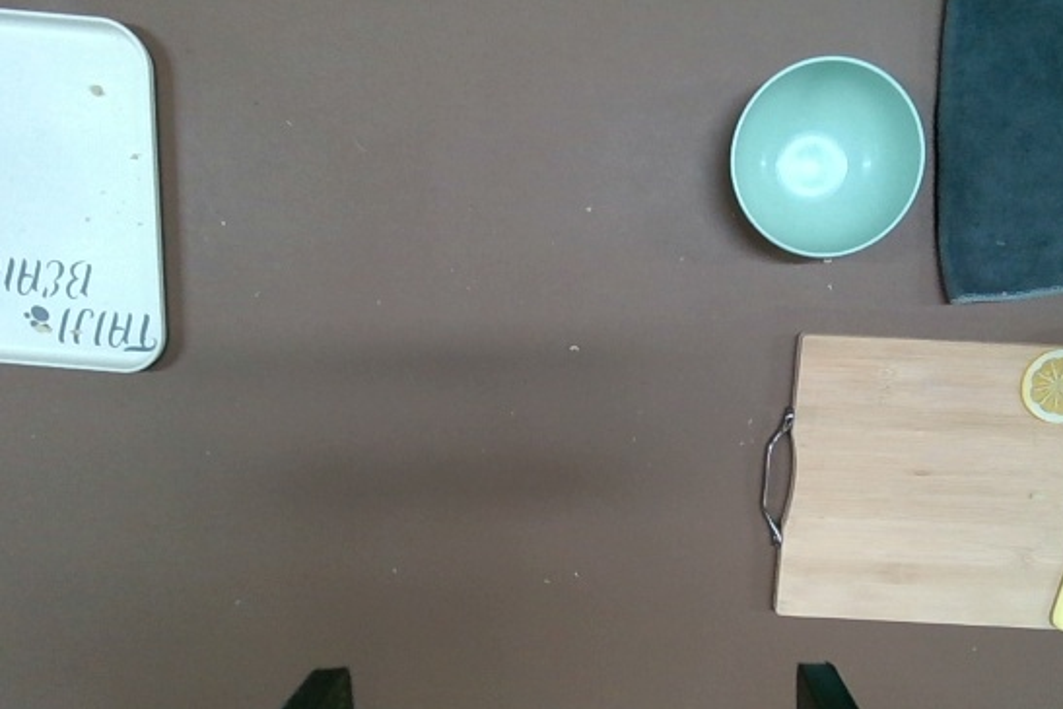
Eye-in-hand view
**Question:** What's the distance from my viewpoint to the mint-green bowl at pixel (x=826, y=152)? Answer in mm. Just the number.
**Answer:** 556

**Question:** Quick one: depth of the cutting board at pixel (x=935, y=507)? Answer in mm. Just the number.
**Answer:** 610

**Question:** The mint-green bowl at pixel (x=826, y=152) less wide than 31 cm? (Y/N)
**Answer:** Y

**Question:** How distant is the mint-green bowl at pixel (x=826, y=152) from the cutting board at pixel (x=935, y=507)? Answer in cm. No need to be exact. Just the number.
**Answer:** 30

